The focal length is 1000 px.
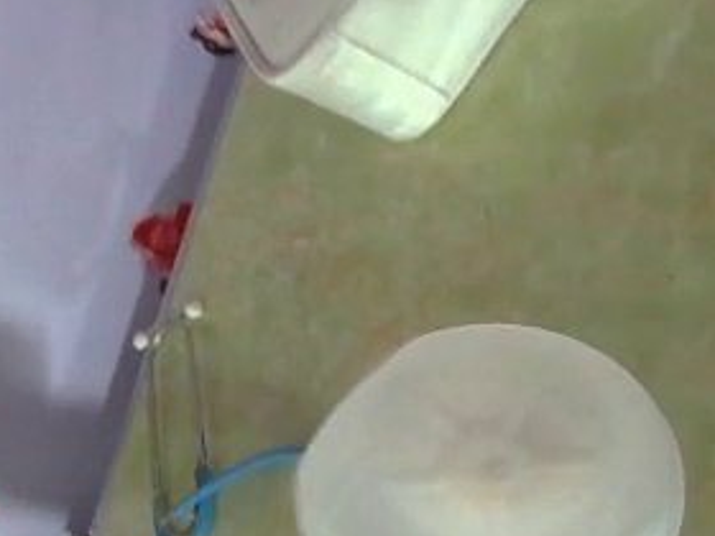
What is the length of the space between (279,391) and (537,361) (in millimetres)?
480

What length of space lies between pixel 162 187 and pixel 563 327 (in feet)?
1.556

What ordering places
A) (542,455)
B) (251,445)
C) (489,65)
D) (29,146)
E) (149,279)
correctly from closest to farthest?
(542,455)
(489,65)
(251,445)
(29,146)
(149,279)

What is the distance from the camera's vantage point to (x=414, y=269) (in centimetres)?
55.8

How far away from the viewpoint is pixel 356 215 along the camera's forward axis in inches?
24.21

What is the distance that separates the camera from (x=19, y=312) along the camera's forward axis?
79.7cm

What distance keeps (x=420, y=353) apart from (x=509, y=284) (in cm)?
34.6

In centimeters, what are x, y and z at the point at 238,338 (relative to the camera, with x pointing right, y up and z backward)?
(-7.8, -4.8, -67.8)

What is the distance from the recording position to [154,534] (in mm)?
690

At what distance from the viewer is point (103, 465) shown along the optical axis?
85.3cm

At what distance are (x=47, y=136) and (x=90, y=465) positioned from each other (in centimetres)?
27.1

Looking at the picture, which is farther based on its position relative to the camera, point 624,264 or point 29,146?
point 29,146

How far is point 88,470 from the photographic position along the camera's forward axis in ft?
2.777

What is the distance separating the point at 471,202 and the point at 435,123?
0.066 metres

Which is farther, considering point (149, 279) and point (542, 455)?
point (149, 279)

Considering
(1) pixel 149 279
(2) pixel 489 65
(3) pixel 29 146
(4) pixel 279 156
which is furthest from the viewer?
(1) pixel 149 279

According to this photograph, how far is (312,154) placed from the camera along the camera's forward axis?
0.669 meters

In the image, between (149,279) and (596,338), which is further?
(149,279)

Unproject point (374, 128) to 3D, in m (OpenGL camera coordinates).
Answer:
(0.011, 0.080, -0.589)

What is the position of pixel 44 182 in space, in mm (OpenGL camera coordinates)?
(-237, 64, -796)

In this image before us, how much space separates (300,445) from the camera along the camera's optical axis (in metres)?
0.592

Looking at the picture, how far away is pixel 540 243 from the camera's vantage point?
489 mm

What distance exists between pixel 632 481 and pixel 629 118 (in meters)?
0.356
